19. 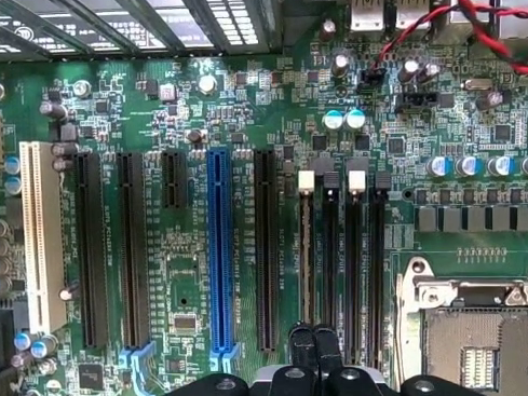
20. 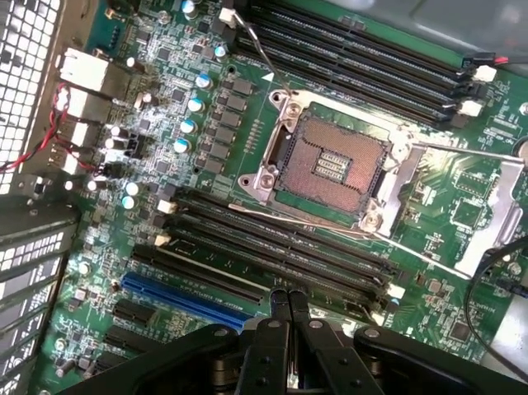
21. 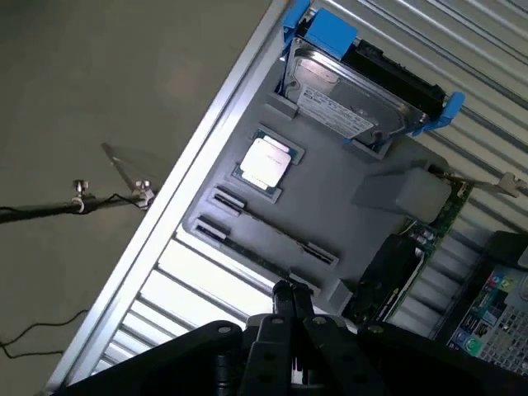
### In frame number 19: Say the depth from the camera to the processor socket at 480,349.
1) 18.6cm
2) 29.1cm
1

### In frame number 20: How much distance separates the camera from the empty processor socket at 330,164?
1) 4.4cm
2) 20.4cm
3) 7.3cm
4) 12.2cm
2

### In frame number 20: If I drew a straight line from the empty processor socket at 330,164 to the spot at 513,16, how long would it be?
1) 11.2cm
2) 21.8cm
1

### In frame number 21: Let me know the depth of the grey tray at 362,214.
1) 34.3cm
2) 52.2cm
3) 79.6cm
1

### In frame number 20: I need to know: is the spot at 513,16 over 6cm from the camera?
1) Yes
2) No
1

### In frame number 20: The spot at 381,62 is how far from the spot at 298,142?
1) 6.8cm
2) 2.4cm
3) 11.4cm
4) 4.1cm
1

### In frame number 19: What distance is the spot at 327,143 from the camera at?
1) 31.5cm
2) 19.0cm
2

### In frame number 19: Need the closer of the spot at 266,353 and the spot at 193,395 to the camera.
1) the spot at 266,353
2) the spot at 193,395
2

